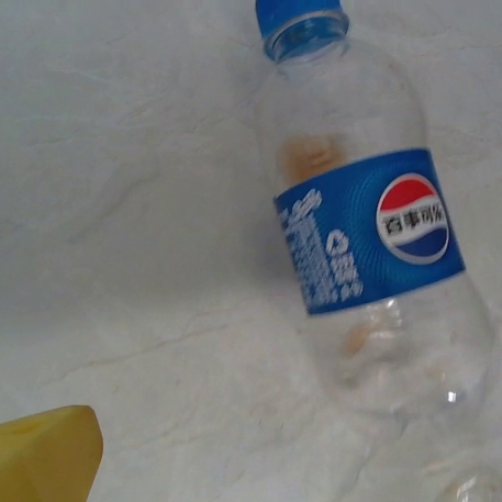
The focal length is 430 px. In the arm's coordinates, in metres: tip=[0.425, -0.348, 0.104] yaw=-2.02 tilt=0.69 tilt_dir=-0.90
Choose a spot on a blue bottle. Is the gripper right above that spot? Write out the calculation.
Blue bottle: at (368, 231)
Where the gripper would land: (245, 387)
Gap right in the picture ≈ 0.023 m
Gap up in the picture ≈ 0.050 m
Picture right, in the arm's axes = (cos(yaw), sin(yaw)) = (cos(-2.02), sin(-2.02)) = (-0.434, -0.901)
Picture up, in the arm's axes = (-sin(yaw), cos(yaw)) = (0.901, -0.434)
Move = gap right × picture right + gap up × picture up = 0.023 × (-0.434, -0.901) + 0.050 × (0.901, -0.434) = (0.035, -0.042) m
New position = tip + move = (0.425, -0.348) + (0.035, -0.042) = (0.460, -0.390) m
Distance to move = √(0.035² + (-0.042)²) = 0.055 m
Lined up (within 0.02 m)? 0.055 ≥ 0.02, so no
